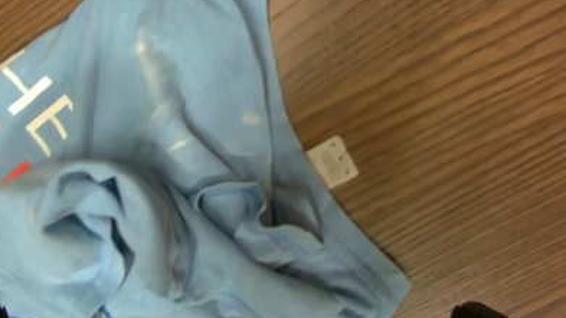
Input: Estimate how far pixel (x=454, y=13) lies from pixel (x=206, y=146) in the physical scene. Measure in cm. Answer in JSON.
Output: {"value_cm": 15.2}
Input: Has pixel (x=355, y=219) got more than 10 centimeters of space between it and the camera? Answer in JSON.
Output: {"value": true}
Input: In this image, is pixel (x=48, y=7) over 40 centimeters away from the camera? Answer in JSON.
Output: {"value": false}
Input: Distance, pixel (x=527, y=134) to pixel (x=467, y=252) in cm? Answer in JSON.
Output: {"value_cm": 7.4}
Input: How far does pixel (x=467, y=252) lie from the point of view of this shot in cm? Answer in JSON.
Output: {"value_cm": 28.5}
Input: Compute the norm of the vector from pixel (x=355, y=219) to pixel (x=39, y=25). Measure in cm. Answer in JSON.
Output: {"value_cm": 21.7}
